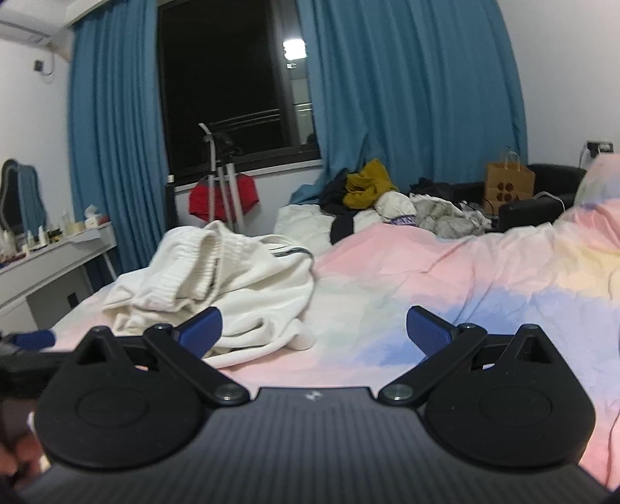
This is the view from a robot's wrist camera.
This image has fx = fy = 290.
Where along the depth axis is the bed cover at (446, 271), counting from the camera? 48.9 centimeters
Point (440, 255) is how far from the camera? 53.1 centimeters
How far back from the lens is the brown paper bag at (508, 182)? 138.0 centimeters
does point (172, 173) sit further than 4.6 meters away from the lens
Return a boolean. false
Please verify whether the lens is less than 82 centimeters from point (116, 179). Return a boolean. false
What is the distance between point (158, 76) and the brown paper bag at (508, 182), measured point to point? 246.3 centimeters
